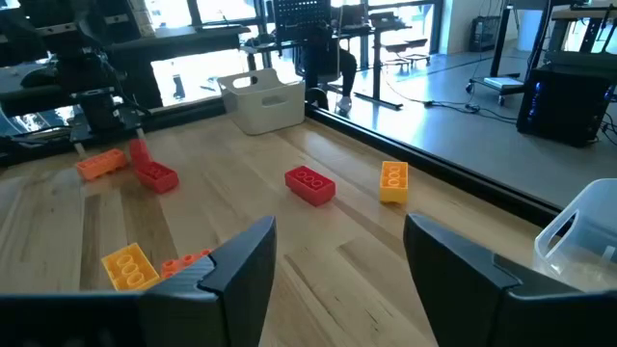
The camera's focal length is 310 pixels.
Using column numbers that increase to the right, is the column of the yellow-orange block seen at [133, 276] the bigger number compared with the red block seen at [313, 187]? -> no
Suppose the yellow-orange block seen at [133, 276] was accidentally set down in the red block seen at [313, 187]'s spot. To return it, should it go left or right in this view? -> left
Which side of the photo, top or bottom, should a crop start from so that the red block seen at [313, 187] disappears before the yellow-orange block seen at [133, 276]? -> top
